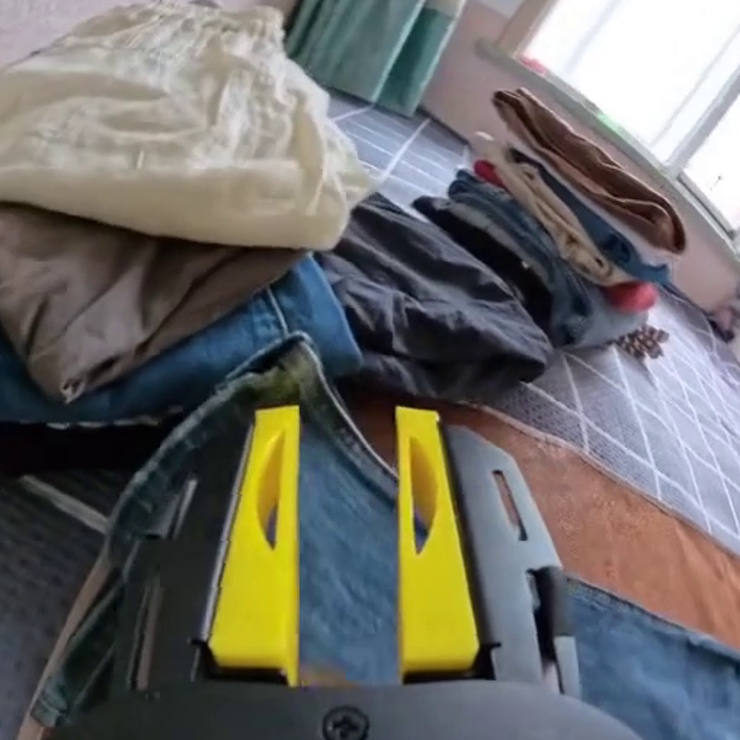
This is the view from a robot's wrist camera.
Which is closer: the point at (518, 276), the point at (121, 76)?
The point at (121, 76).

Which is closer: the point at (425, 323), the point at (429, 74)?
The point at (425, 323).

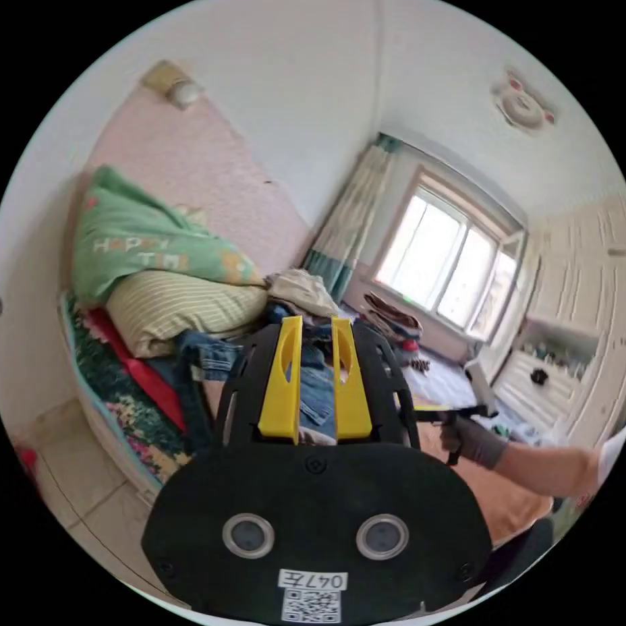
Which is closer: the point at (401, 220), the point at (301, 220)?
The point at (301, 220).

Which is closer: the point at (462, 297), the point at (330, 189)?
The point at (330, 189).

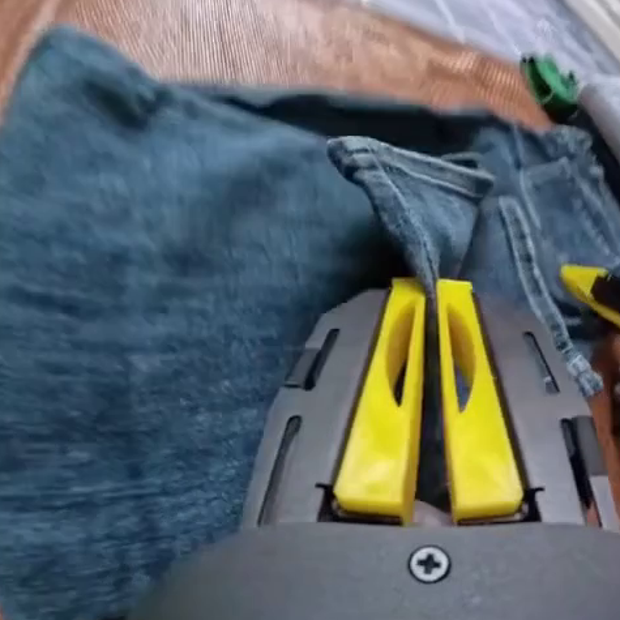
Which is closer: the point at (521, 28), the point at (208, 34)?
The point at (208, 34).

Which is closer: the point at (578, 48), the point at (377, 92)?
The point at (377, 92).

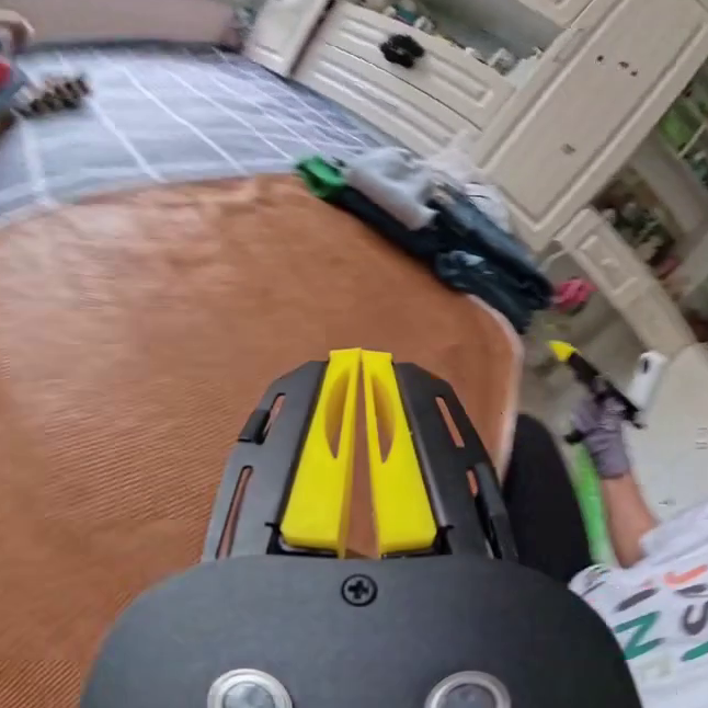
Which is closer: the point at (313, 191), the point at (504, 155)?
The point at (313, 191).

Which is closer: the point at (435, 109), the point at (217, 469)?
The point at (217, 469).

